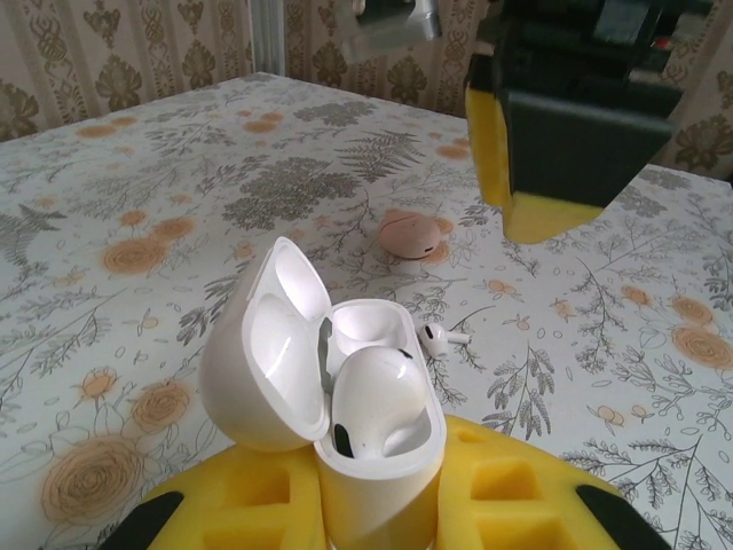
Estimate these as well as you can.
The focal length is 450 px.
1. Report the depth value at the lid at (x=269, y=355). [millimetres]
66
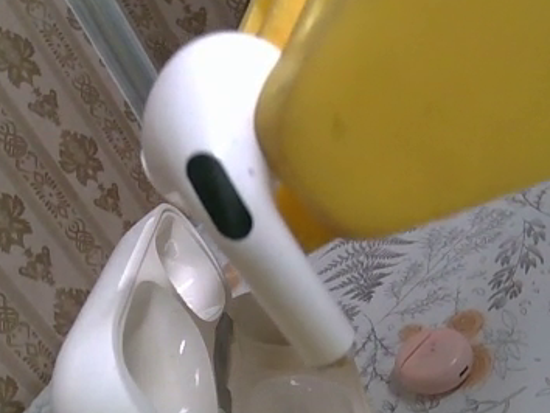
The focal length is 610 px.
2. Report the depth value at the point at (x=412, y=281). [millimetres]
487
